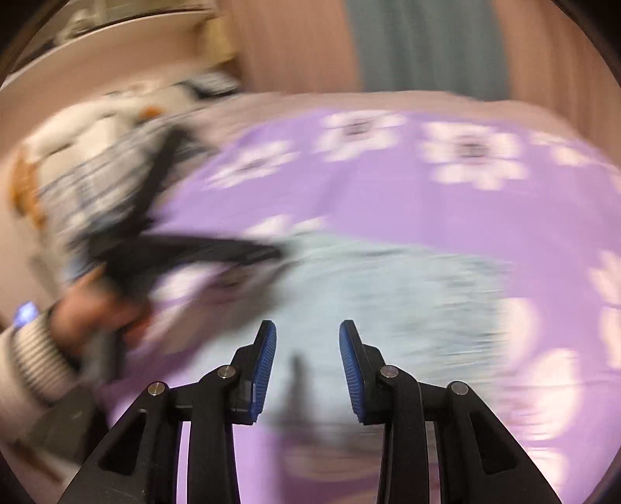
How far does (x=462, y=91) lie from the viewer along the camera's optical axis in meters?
0.767

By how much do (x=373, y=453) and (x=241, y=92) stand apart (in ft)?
5.666

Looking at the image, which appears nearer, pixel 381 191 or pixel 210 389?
pixel 210 389

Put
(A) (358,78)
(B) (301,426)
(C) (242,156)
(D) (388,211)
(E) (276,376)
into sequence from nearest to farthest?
(B) (301,426) → (E) (276,376) → (D) (388,211) → (C) (242,156) → (A) (358,78)

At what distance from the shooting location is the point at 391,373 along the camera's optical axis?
0.220ft

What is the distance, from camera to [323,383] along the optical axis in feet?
0.460

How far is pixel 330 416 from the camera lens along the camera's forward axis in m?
0.123

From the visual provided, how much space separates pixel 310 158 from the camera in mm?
551

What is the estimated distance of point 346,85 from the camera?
3.511ft

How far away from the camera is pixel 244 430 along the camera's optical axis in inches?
5.61

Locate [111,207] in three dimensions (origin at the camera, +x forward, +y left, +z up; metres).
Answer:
(0.583, 0.668, 0.198)

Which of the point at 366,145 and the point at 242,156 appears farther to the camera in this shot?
the point at 242,156

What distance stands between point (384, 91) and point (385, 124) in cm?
73.3

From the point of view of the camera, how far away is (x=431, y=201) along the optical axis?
0.313 metres

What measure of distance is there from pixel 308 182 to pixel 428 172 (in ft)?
0.745

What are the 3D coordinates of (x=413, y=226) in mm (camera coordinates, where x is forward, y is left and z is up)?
(280, -129, 51)

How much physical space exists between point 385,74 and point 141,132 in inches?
47.58

